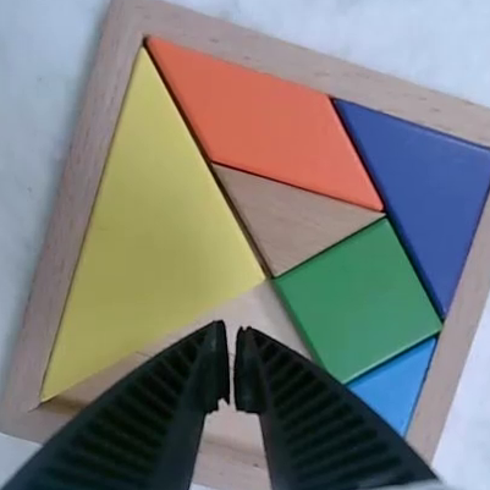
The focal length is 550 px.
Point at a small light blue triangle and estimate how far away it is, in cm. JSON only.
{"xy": [398, 387], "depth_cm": 15.7}
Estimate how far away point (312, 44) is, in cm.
15.6
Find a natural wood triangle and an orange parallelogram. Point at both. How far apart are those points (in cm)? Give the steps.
Natural wood triangle: at (296, 220), depth ≈ 15.3 cm
Orange parallelogram: at (264, 117), depth ≈ 15.1 cm
Offset in the image plane ≈ 2.9 cm
Depth offset = 15.3 − 15.1 = 0.2 cm
Distance = √(offset in the image plane² + depth offset²) = √(2.9² + 0.2²) = 2.9 cm
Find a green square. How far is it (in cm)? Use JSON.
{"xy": [357, 302], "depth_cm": 15.5}
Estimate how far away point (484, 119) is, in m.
0.156
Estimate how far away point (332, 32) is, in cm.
15.6
